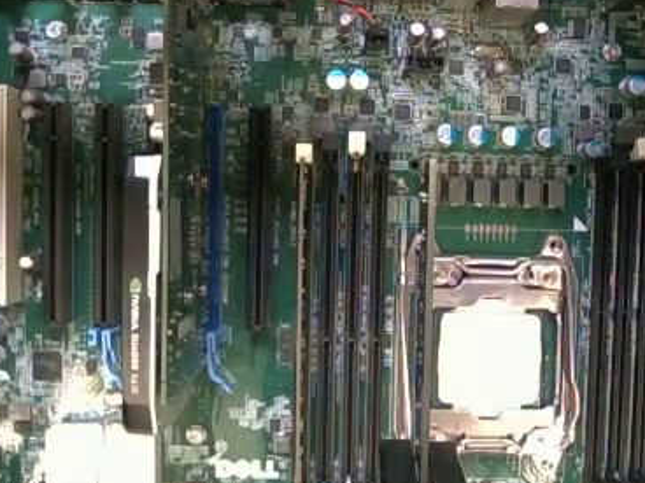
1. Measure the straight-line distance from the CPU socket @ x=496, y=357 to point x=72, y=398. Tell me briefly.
From the CPU socket @ x=496, y=357 to point x=72, y=398 it is 17.6 cm.
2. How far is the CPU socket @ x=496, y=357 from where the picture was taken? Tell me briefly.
Along the camera's viewing axis, the CPU socket @ x=496, y=357 is 28.0 cm out.
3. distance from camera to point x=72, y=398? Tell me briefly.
The distance from the camera to point x=72, y=398 is 29.1 cm.
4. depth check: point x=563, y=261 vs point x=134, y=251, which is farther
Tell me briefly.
As for point x=563, y=261 and point x=134, y=251, the farther away is point x=563, y=261.
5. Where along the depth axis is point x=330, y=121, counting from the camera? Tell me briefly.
In this image, the depth of point x=330, y=121 is roughly 28.4 cm.
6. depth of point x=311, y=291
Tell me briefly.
Point x=311, y=291 sits 28.4 cm from the camera.
